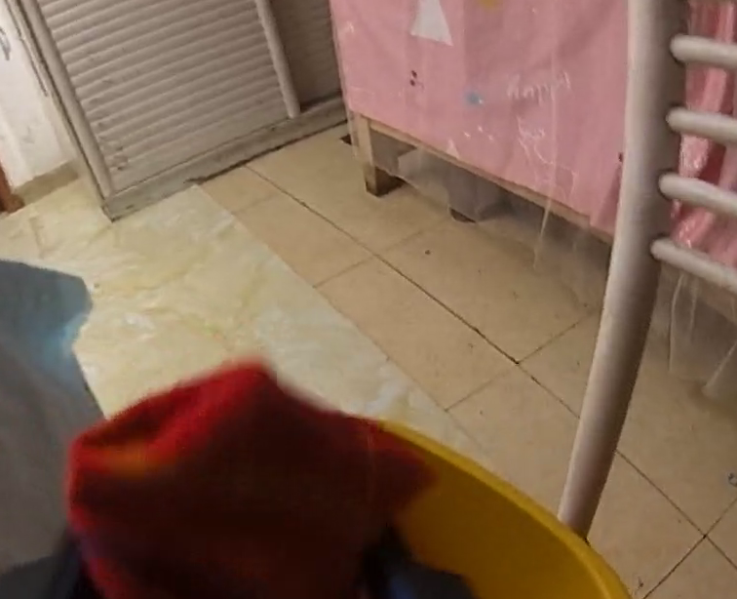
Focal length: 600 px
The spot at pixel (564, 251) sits 122 cm from the camera.
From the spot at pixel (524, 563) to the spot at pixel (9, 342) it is 27 cm.
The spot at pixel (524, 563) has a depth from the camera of 23 cm.
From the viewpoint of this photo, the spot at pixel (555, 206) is 115 cm away.
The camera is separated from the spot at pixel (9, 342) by 26 cm.
